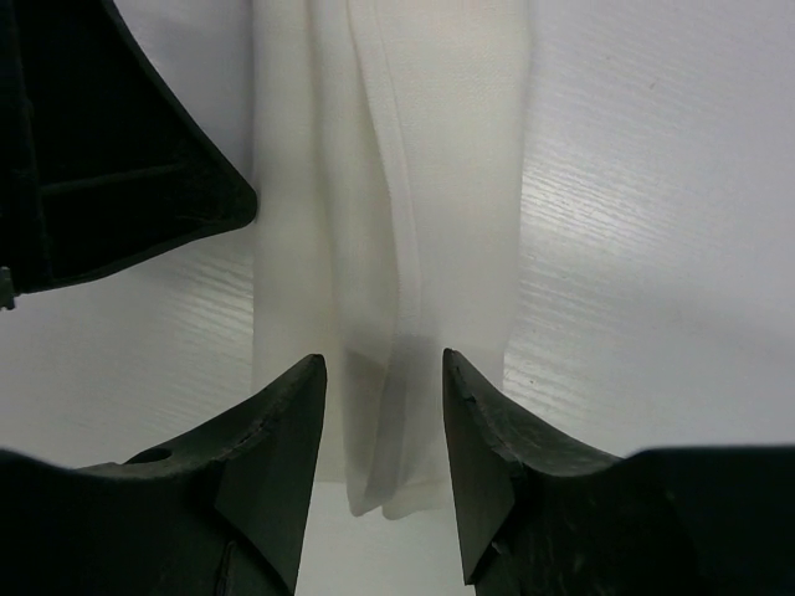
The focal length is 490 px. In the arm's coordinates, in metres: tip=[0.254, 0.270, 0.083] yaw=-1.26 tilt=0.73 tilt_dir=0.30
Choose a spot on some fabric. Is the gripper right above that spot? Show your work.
Fabric: pixel (390, 104)
Going straight down, the gripper lands at: (385, 336)
Gap right in the image: about 0.003 m
Gap up in the image: about 0.086 m
Image right, in the arm's axes = (cos(yaw), sin(yaw)) = (cos(-1.26), sin(-1.26)) = (0.306, -0.952)
Image up, in the arm's axes = (-sin(yaw), cos(yaw)) = (0.952, 0.306)
Move = gap right * image right + gap up * image up = 0.003 * (0.306, -0.952) + 0.086 * (0.952, 0.306) = (0.083, 0.023) m
Target = tip + move = (0.254, 0.270) + (0.083, 0.023) = (0.337, 0.293) m
Length of the move = sqrt(0.083^2 + 0.023^2) = 0.086 m
Lined up (within 0.02 m)? 0.086 >= 0.02, so no
